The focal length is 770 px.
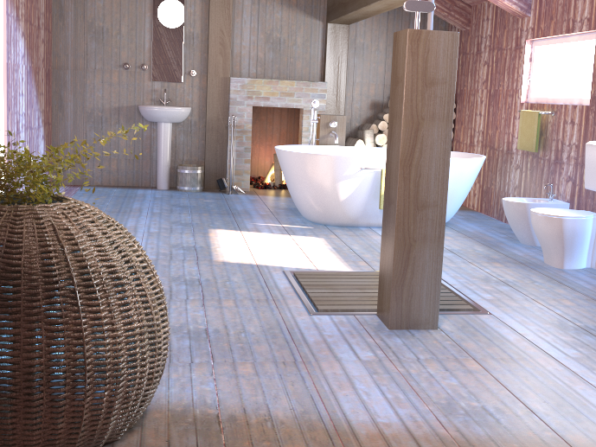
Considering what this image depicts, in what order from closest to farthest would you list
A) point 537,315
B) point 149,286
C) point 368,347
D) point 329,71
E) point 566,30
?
point 149,286, point 368,347, point 537,315, point 566,30, point 329,71

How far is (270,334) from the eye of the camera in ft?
12.1

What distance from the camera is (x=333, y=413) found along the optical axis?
9.22 ft

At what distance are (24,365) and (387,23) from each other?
7.63 metres

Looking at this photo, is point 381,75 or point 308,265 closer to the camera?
point 308,265

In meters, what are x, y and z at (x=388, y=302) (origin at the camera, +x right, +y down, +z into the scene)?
(0.46, 0.39, 3.86)

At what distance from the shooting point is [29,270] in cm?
225

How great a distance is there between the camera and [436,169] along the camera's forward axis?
3.74 m

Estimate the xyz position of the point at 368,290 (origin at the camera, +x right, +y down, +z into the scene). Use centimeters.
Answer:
(42, 40, 458)

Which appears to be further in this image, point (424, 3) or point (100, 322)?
point (424, 3)

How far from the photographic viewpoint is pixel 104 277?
7.74ft

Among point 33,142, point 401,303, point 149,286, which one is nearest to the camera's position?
point 149,286

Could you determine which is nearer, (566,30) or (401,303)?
(401,303)

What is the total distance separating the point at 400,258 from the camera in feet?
12.4

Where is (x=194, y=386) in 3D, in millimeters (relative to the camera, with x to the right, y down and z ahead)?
(-403, 632, 3017)

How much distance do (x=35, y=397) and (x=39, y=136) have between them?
618 cm

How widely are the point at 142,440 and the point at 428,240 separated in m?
1.82

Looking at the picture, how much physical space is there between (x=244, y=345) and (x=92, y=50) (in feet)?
19.7

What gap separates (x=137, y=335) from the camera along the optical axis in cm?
242

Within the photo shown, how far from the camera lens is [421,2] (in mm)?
3856

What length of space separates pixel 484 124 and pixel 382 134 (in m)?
1.24

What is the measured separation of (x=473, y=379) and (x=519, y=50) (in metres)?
4.80

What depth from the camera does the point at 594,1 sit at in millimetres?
5866
